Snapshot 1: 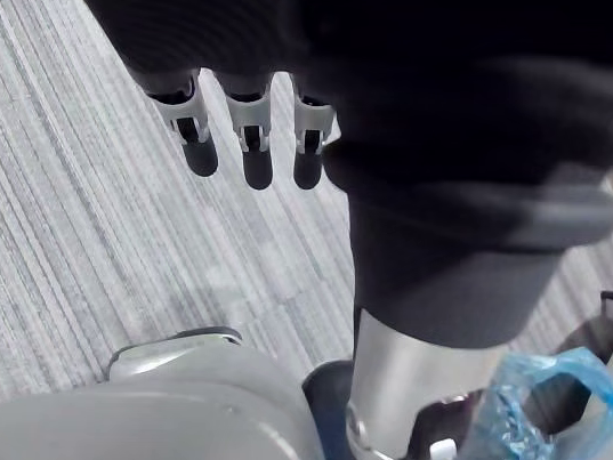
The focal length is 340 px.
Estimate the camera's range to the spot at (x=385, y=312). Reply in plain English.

About 0.071 m.

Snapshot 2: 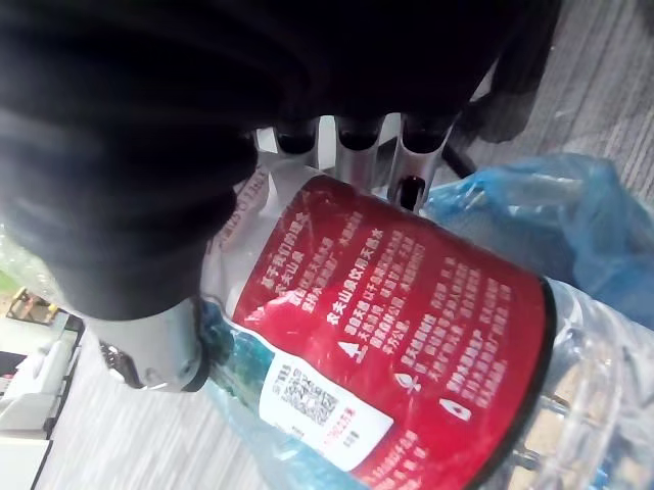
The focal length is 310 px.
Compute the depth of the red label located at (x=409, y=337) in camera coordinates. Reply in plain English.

Close to 0.072 m.

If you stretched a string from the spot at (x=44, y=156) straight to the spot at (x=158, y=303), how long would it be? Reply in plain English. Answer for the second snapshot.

roughly 0.037 m

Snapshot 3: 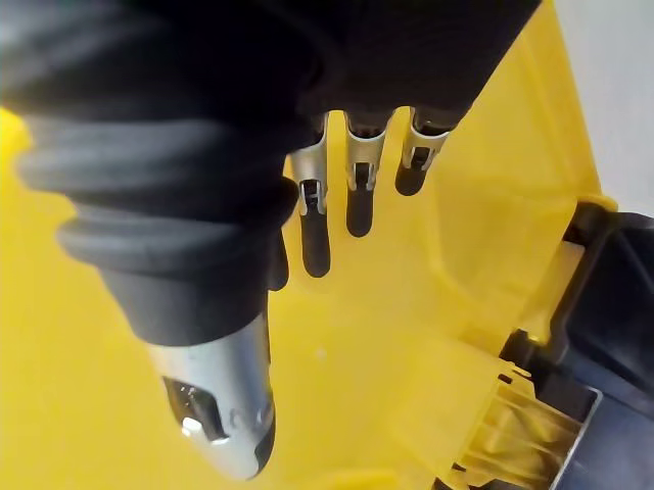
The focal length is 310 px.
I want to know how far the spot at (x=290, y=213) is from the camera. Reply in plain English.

I'd estimate 0.061 m.

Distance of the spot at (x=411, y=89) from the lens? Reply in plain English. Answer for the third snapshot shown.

That's 0.063 m.

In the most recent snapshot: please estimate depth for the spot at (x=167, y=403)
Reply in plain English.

About 0.124 m from the camera.

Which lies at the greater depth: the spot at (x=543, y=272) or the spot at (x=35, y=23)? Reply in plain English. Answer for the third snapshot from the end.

The spot at (x=35, y=23) is the more distant one.

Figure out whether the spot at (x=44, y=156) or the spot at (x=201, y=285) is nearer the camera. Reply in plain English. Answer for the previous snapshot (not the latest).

The spot at (x=44, y=156) is closer to the camera.

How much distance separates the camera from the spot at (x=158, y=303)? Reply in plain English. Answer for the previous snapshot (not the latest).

About 0.069 m.

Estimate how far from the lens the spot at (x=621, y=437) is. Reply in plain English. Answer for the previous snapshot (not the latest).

Roughly 0.065 m from the viewpoint.

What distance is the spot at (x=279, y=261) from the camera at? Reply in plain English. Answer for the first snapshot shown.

0.582 m from the camera.

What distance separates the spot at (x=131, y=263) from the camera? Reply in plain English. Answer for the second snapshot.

Its depth is about 0.058 m.

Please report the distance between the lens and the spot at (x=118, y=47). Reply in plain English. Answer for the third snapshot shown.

Maybe 0.035 m.

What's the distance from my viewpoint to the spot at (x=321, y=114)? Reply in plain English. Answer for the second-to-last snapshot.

Maybe 0.063 m.

